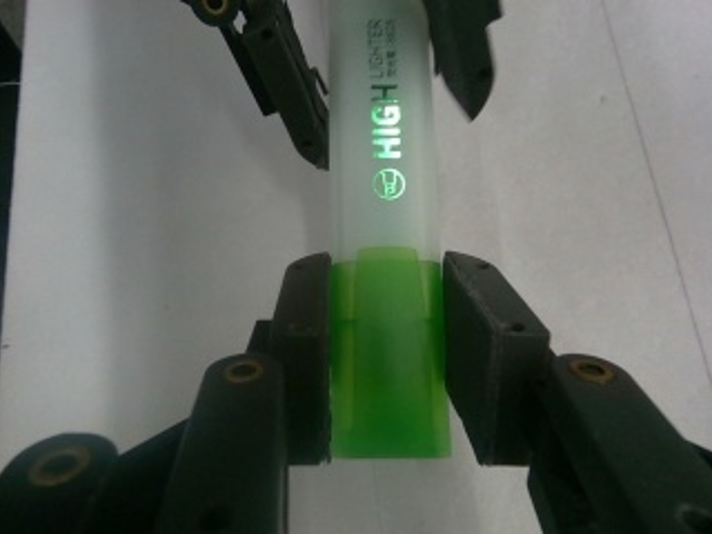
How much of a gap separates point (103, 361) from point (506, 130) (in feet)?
0.464

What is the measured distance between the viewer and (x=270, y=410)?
0.198 ft

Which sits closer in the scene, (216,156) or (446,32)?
(446,32)

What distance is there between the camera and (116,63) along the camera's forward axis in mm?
165

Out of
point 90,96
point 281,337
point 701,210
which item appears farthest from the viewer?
point 90,96

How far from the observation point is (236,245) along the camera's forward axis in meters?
0.148

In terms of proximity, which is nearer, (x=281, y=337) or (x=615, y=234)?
(x=281, y=337)

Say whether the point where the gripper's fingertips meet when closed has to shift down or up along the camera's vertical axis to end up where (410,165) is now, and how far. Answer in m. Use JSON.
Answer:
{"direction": "up", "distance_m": 0.025}

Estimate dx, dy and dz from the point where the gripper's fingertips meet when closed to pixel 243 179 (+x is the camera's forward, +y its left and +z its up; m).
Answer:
(0.040, 0.042, 0.034)

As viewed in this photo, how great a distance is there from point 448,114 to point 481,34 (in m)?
0.050

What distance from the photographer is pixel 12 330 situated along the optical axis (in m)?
0.146

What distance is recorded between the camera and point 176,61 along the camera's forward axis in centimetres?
16.3

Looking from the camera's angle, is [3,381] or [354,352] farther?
[3,381]

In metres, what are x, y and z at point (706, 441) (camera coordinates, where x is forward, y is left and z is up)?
(0.128, -0.091, -0.046)

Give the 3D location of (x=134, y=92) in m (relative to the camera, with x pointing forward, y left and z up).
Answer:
(0.162, 0.075, 0.059)

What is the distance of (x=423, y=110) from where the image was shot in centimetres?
9.1

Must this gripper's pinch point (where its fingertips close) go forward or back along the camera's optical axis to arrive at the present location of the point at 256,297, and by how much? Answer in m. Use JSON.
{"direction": "forward", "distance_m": 0.031}

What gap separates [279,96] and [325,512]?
0.352 ft

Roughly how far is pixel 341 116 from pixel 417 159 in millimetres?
17

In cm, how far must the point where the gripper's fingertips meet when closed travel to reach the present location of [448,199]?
4.9

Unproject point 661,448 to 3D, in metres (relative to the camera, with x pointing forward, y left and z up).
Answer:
(0.055, -0.034, -0.020)

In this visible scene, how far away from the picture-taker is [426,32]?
0.095m

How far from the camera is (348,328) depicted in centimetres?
8.2

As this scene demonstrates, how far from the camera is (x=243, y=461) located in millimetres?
52

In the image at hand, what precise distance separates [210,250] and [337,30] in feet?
0.256

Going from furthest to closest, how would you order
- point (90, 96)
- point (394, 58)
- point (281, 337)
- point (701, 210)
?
1. point (90, 96)
2. point (701, 210)
3. point (394, 58)
4. point (281, 337)

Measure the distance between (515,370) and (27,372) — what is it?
0.143m
